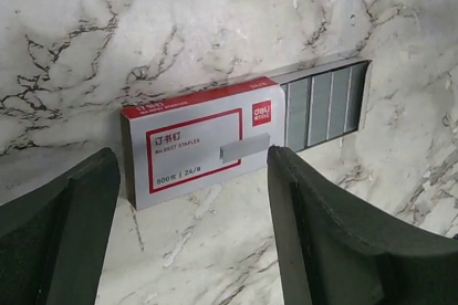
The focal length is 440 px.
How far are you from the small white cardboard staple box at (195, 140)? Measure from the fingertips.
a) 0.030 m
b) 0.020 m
b)
